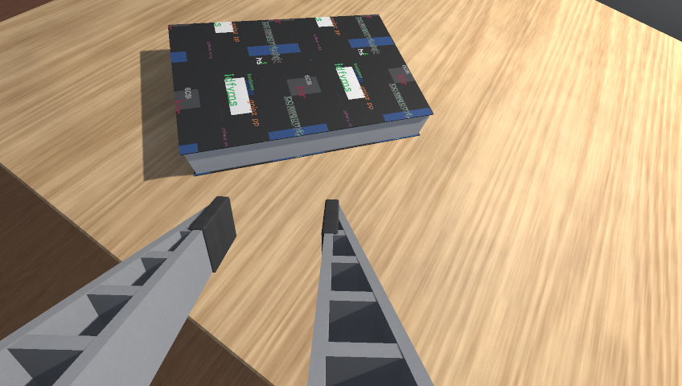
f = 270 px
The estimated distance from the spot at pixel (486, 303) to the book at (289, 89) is 10 inches.
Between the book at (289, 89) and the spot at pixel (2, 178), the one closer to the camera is the book at (289, 89).
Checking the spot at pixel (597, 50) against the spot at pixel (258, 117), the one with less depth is the spot at pixel (258, 117).
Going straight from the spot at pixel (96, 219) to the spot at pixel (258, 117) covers 6 inches.
